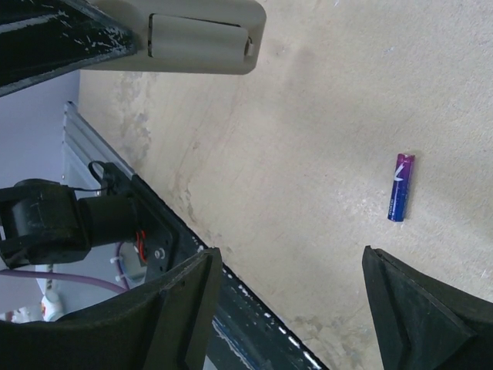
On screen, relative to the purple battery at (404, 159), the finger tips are lower.
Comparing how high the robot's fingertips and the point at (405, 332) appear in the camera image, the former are higher.
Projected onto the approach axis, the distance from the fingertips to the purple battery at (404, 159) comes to 0.071 m.
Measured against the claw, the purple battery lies right.
